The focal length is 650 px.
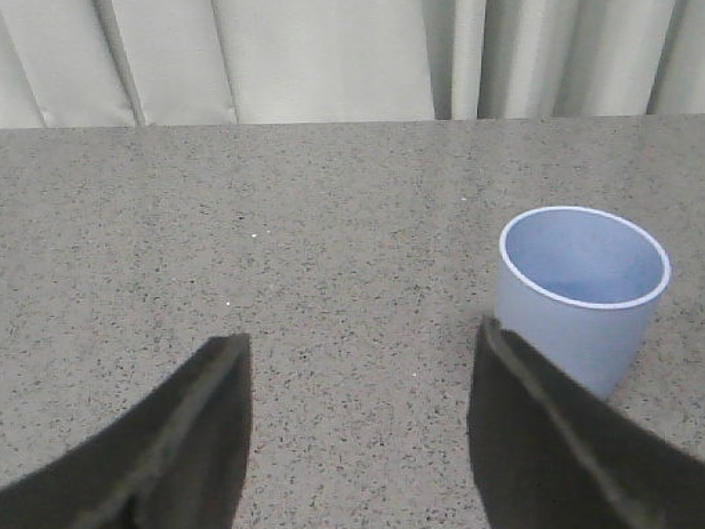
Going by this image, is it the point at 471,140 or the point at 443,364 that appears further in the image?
the point at 471,140

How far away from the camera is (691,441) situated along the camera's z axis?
360 millimetres

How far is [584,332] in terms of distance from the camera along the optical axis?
0.978ft

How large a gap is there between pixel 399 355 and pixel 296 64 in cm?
32.4

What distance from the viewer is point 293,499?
1.104ft

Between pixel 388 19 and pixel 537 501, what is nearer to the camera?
pixel 537 501

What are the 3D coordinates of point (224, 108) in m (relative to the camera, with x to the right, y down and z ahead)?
(-0.124, -0.151, 0.627)

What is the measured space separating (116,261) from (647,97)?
0.523 meters

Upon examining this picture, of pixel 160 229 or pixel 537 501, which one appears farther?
pixel 160 229

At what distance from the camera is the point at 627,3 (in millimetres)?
594

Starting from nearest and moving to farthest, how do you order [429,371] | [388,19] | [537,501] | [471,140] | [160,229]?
[537,501] → [429,371] → [160,229] → [388,19] → [471,140]

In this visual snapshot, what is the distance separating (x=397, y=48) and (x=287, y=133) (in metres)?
0.132

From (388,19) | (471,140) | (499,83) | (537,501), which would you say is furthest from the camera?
(499,83)

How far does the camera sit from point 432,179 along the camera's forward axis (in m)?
0.561

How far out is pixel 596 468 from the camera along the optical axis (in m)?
0.075

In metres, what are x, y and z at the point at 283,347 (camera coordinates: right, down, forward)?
(-0.043, 0.052, 0.414)

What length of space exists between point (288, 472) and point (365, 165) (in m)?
0.305

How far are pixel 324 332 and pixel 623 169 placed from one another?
320 millimetres

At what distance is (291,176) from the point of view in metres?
0.565

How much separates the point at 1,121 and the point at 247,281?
349 mm

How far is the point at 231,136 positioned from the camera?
619mm

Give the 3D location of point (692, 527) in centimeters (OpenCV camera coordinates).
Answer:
(3.2, 2.5, 6.3)

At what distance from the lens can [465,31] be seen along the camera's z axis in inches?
23.36
